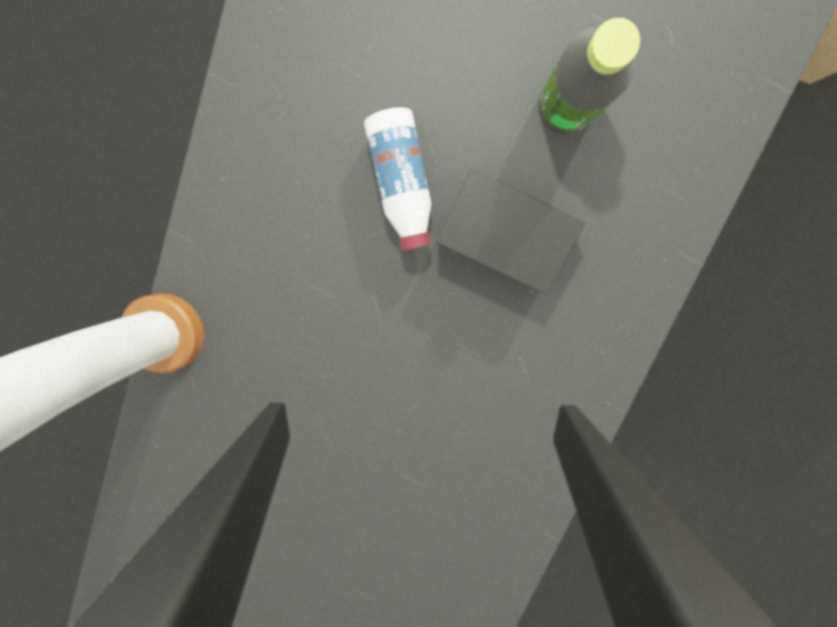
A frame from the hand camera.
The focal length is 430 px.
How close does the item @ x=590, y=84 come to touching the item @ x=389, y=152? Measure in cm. 12.2
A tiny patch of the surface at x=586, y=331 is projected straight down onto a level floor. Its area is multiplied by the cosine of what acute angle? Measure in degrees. 0
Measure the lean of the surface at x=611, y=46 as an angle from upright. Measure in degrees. 90
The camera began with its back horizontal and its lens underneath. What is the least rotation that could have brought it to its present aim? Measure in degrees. 11
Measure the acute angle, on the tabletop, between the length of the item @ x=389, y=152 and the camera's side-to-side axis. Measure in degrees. 77
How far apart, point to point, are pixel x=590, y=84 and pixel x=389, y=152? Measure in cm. 17.7
